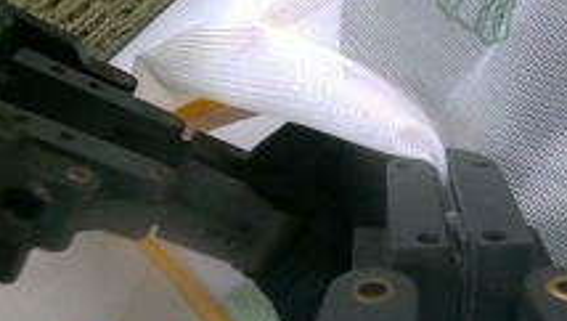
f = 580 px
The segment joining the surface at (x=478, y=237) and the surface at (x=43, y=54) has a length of six inches.
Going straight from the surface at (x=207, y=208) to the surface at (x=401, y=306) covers four inches.
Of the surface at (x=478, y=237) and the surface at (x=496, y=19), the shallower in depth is the surface at (x=478, y=237).
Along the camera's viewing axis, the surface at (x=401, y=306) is three inches out.
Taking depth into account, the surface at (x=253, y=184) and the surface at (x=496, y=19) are four inches apart.
